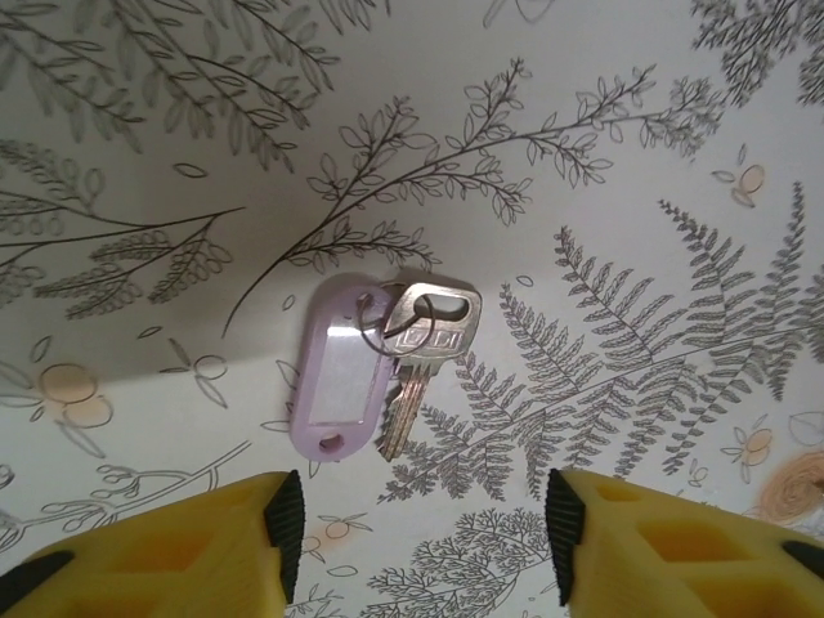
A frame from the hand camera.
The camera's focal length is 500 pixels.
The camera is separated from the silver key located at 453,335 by 127 millimetres.
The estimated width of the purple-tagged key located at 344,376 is 22 millimetres.
